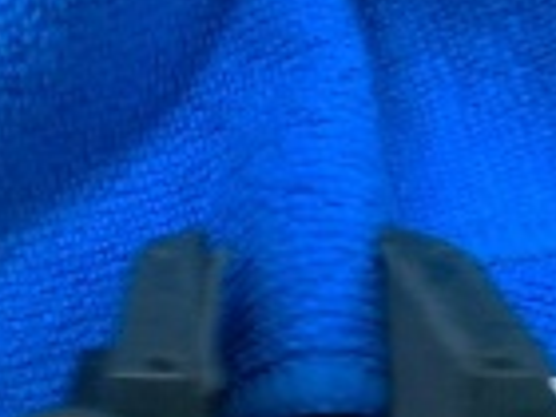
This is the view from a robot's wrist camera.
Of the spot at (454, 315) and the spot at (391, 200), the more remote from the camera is the spot at (391, 200).
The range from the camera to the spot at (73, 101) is 10.7 centimetres.
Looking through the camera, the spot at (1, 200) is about 10.5 centimetres away.
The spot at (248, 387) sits 9.0 centimetres from the camera.
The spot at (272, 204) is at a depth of 10.1 centimetres.
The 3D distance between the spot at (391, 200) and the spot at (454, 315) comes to 2.9 centimetres.
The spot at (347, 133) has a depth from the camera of 10.5 centimetres.
